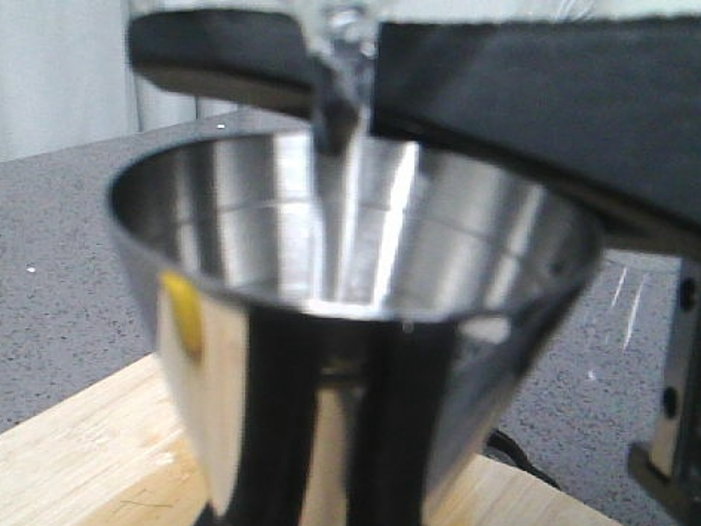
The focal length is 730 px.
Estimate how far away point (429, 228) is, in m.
0.110
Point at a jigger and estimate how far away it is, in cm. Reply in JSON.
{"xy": [351, 327], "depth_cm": 5.6}
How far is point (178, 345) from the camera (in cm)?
6.8
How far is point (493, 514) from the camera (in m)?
0.303
